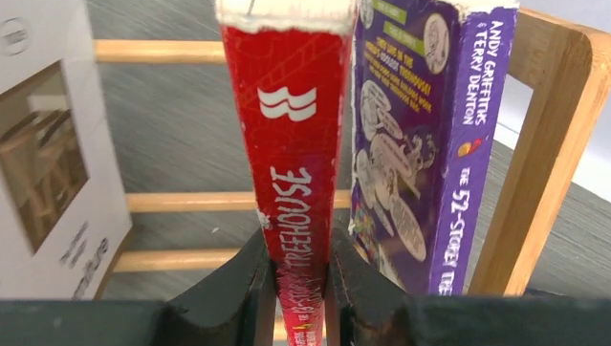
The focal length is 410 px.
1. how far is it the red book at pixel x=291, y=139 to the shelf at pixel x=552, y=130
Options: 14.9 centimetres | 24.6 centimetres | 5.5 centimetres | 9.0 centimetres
14.9 centimetres
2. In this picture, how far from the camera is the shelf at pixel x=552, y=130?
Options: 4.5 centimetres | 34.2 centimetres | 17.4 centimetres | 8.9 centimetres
17.4 centimetres
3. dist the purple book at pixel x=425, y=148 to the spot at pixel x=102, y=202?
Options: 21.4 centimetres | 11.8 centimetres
21.4 centimetres
